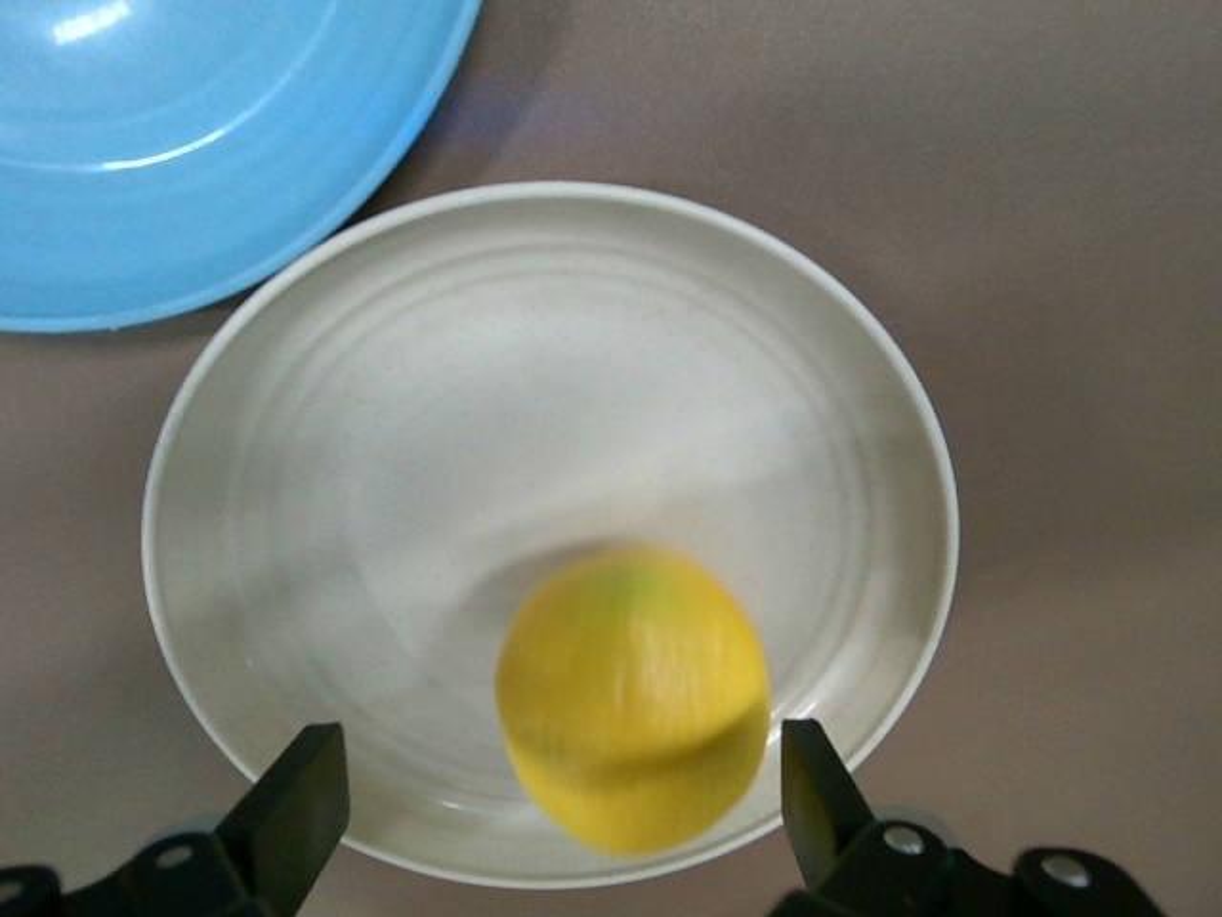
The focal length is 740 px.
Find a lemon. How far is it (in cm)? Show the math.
Position in the image: (631, 667)
Endpoints: (579, 561), (690, 837)
Apparent span = sqrt((690 - 579)^2 + (837 - 561)^2) = 297 px
Real span ≈ 7.6 cm
Distance from the camera = focal length * real span / apparent span = 740 * 7.6 / 297 = 18.9 cm
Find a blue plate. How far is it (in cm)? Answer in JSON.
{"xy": [188, 142], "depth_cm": 16.1}
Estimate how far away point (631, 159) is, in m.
0.166
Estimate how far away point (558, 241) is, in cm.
16.6
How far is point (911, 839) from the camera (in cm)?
10.2
